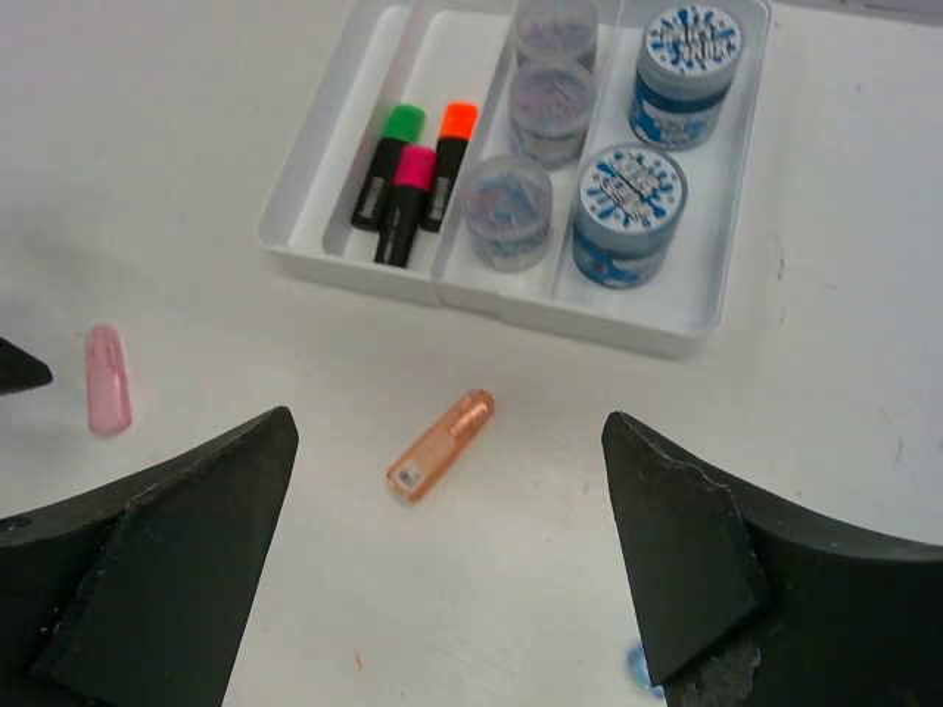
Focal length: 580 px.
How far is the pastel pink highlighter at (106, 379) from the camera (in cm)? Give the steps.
True size: about 2.7 cm
Opposite edges: (87, 381), (125, 379)
Size in pixels = sqrt((125 - 87)^2 + (381 - 379)^2) = 38 px
Depth = focal length * true size / size in pixels = 580 * 2.7 / 38 = 41.2 cm
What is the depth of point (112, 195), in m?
0.482
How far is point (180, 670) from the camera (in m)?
0.094
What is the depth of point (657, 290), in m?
0.389
